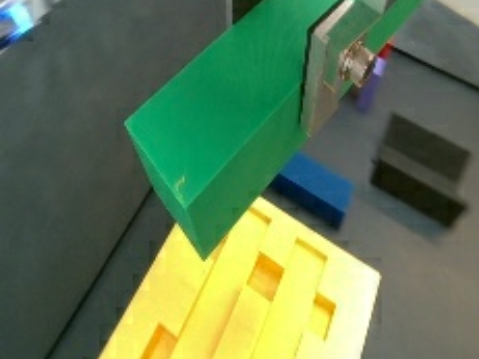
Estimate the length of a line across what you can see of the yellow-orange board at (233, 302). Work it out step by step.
Physical size ≈ 25.8 cm
Endpoints: (131, 302), (372, 302)
Apparent size = 372 - 131 = 241 px
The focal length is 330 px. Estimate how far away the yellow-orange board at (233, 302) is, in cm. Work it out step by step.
Distance from the camera = focal length × physical size / apparent size = 330 × 25.8 / 241 = 35.3 cm
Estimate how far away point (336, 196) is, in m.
0.427
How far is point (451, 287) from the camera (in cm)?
41.3
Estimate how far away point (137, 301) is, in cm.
34.3
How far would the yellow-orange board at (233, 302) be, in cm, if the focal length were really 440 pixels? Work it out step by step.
Distance from the camera = focal length × physical size / apparent size = 440 × 25.8 / 241 = 47.1 cm
